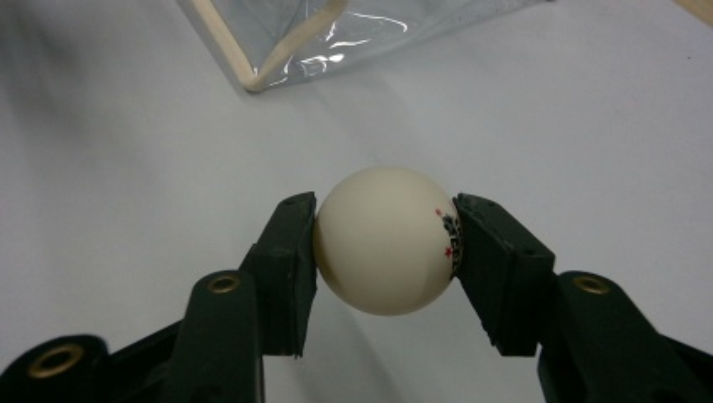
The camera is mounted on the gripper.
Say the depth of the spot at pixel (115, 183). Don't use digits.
Seventeen centimetres
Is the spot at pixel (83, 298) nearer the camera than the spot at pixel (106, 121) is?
Yes
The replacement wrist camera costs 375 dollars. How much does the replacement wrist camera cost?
The replacement wrist camera costs 375 dollars.
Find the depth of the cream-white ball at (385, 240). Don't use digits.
Seven centimetres
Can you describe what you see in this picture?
Two dark gripper jaws hold a cream-white ball with a small printed mark above a pale surface, with a clear plastic item with beige edging near the top.
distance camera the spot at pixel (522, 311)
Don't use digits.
Seven centimetres
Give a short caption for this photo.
Gripper holding a cream-white ball
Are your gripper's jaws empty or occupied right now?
They are occupied, with a ball held between them.
